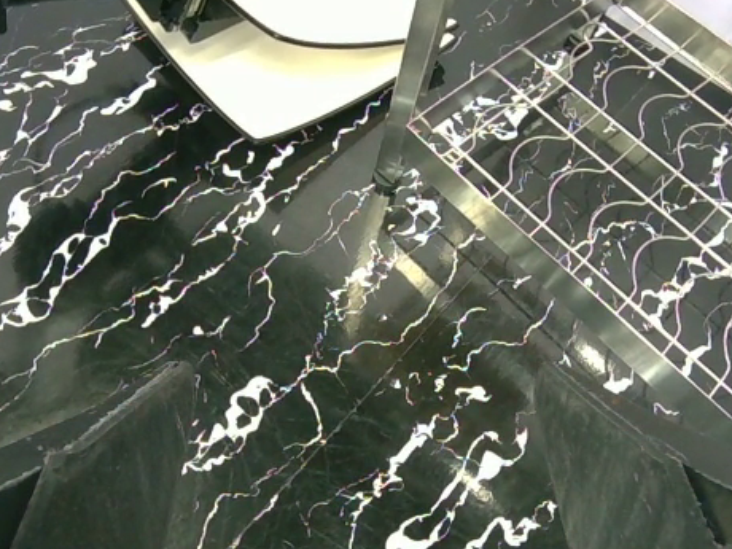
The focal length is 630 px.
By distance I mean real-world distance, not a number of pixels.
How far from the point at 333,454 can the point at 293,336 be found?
0.275 feet

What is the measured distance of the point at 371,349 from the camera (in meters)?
0.424

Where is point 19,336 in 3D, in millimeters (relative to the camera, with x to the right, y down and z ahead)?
(-223, 40, 399)

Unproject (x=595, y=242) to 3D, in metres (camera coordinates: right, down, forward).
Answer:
(0.181, -0.025, 0.491)

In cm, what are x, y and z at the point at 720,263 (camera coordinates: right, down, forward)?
(28.5, -0.9, 49.6)

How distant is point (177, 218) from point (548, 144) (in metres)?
0.311

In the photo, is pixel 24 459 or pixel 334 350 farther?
pixel 334 350

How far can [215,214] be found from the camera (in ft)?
1.512

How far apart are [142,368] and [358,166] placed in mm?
224

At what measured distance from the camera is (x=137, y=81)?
0.511 metres

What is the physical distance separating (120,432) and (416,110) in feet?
1.147

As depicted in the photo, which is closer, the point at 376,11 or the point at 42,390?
the point at 42,390

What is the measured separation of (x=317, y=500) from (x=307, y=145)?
272 millimetres

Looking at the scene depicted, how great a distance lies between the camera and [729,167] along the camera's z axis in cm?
54.8

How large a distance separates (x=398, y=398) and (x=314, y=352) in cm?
6.4

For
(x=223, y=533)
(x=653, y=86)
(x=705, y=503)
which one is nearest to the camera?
(x=705, y=503)

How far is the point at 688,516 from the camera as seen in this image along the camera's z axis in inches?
3.03

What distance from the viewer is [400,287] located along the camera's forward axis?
0.450 metres

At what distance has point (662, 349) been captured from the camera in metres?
0.452

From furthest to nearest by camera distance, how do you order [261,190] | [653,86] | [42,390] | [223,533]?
1. [653,86]
2. [261,190]
3. [42,390]
4. [223,533]

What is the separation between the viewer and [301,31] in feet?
1.622

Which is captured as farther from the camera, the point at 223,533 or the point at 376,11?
the point at 376,11

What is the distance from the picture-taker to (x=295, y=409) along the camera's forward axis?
39.8cm
